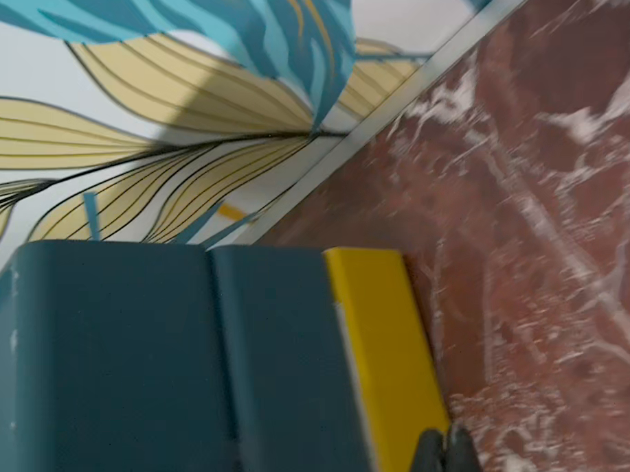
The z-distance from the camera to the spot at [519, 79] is 28.4 centimeters.
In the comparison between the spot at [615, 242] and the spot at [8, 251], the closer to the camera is the spot at [615, 242].
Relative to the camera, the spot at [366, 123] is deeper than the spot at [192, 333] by 16.8 centimeters.
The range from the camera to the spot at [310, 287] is 28.9 centimeters.
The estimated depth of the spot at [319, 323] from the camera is 28.2 centimeters.
